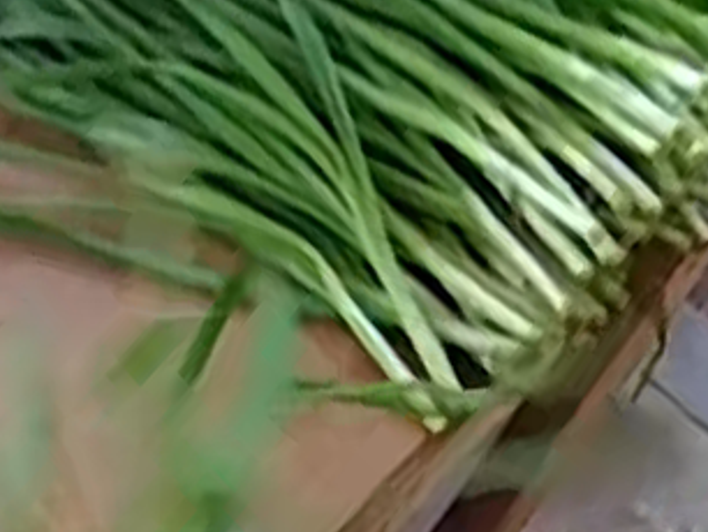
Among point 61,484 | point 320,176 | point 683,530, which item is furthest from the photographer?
point 683,530

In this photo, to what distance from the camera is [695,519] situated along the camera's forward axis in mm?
552

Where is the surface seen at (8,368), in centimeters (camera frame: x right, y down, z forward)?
(-10.7, 3.2, 44.2)

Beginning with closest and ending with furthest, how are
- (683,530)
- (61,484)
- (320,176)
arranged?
(61,484)
(320,176)
(683,530)

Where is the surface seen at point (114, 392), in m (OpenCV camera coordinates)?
(-0.073, 0.038, 0.433)

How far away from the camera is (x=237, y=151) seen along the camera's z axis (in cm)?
48.5

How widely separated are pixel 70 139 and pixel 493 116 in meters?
0.162

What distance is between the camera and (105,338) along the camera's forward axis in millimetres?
441

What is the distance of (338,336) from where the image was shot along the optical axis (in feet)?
1.493

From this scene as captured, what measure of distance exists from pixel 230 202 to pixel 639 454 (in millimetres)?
197

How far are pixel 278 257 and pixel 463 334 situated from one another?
2.79 inches

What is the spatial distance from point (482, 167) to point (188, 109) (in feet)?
0.378

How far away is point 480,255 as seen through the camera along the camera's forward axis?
1.482 ft

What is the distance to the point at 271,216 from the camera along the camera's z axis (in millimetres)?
475

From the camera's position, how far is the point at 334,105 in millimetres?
466

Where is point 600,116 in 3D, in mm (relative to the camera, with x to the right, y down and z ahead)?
(75, -46, 430)

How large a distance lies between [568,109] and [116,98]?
172 mm

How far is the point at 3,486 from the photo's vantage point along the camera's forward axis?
0.423 meters

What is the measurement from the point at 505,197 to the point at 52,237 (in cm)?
15.8

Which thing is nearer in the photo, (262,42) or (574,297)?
(574,297)

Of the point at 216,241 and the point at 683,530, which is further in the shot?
the point at 683,530

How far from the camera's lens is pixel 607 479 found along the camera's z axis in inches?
22.07

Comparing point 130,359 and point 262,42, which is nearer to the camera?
point 130,359
